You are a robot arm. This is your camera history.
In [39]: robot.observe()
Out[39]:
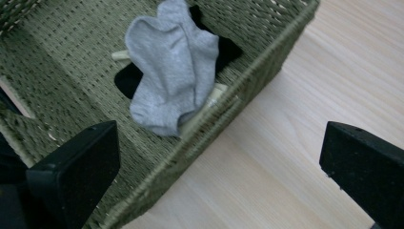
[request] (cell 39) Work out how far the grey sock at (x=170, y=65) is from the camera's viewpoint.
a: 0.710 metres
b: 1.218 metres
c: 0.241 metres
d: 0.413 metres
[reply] c
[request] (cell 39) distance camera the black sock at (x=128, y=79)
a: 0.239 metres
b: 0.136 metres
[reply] a
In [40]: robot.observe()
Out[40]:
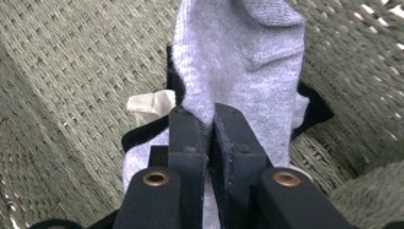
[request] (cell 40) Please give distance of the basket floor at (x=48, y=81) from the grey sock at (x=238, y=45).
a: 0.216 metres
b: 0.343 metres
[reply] a
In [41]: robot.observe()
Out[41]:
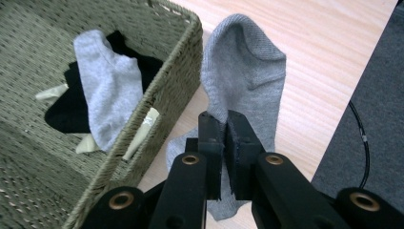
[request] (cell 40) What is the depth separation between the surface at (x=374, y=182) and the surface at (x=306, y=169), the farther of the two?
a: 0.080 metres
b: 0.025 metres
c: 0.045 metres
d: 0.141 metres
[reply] c
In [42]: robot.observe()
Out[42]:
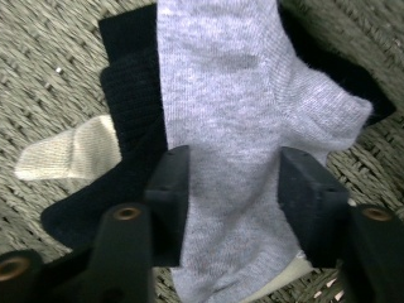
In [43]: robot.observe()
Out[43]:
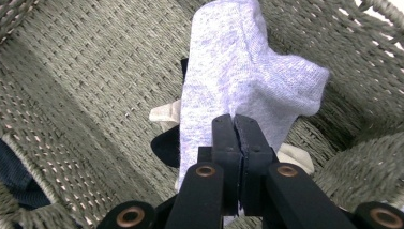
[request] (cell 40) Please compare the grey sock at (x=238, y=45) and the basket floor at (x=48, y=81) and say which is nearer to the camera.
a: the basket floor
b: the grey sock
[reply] b
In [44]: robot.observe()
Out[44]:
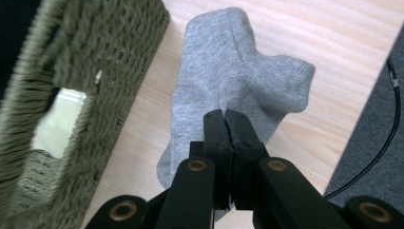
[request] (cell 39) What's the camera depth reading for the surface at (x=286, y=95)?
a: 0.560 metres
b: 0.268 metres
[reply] b
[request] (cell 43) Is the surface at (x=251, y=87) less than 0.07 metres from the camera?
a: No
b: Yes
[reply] a
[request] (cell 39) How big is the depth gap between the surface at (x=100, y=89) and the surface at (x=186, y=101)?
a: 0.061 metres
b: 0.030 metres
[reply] a
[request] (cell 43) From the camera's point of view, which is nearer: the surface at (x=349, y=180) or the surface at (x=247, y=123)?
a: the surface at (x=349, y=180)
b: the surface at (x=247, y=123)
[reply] b
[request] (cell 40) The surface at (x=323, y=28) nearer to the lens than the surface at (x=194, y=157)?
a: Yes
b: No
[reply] b
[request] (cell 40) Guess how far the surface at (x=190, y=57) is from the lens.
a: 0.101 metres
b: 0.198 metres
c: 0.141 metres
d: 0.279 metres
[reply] a
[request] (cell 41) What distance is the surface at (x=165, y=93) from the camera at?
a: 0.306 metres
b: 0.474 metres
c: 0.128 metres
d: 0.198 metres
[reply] d
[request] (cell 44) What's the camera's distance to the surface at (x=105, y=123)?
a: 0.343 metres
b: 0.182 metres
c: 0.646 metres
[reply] b
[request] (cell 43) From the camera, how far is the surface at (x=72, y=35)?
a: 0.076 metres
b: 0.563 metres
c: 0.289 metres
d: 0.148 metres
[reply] c
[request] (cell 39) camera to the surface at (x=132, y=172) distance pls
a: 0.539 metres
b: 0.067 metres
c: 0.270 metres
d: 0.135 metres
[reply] c
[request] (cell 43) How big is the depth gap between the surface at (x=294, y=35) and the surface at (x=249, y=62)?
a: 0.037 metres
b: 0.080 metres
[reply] b
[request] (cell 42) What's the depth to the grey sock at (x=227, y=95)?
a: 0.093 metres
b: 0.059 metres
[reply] a
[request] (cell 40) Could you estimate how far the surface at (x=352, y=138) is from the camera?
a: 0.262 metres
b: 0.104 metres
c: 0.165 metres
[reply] a
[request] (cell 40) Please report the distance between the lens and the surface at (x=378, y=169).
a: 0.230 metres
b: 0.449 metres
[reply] a
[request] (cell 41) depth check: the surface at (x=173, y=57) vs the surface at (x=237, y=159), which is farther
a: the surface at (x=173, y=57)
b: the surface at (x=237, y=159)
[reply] a
